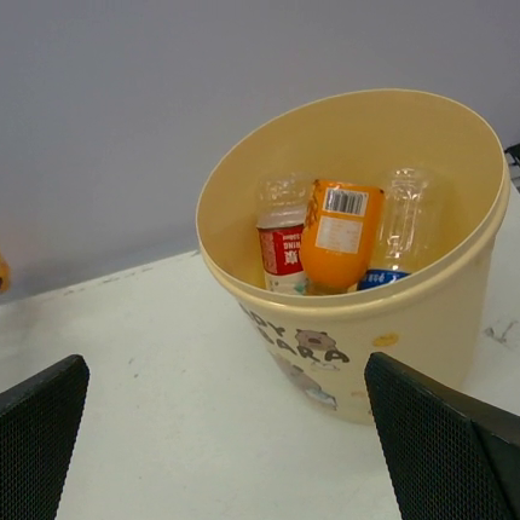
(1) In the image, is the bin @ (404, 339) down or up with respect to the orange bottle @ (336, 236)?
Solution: Down
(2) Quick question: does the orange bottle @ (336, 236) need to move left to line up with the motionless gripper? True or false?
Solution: True
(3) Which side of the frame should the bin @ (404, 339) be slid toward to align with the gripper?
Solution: Left
